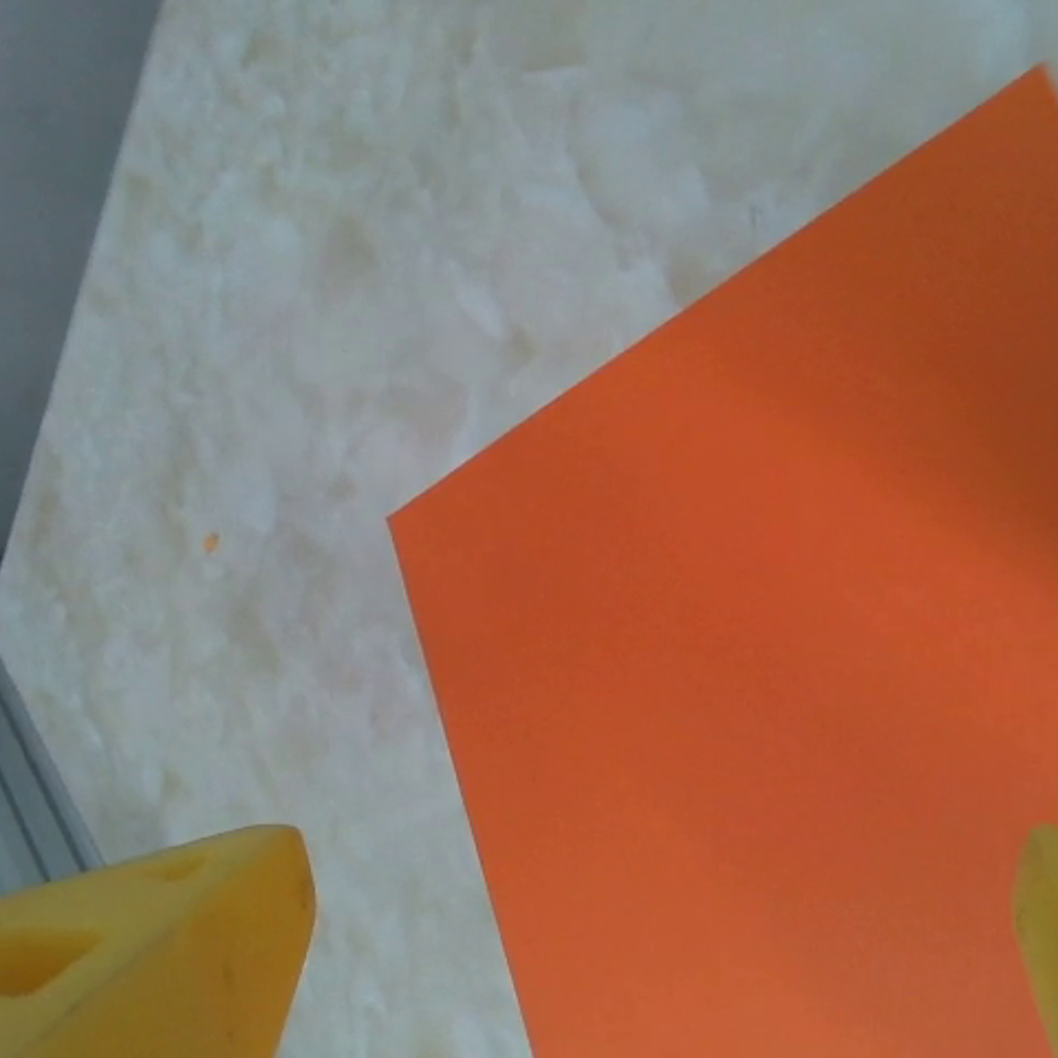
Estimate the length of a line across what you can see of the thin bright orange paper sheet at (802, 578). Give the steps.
Real size ≈ 14.9 cm
Endpoints: (668, 326), (1035, 1017)
Size in the image = √((1035 - 668)² + (1017 - 326)²) = 782 px
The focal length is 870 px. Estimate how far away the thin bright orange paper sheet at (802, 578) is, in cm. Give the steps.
Distance = focal length × real size / size in the image = 870 × 14.9 / 782 = 16.6 cm
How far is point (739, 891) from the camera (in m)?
0.179
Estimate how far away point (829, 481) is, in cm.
16.9
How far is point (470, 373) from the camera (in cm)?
22.6
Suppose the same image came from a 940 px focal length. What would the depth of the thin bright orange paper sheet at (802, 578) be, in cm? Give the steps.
Distance = focal length × real size / size in the image = 940 × 14.9 / 782 = 17.9 cm
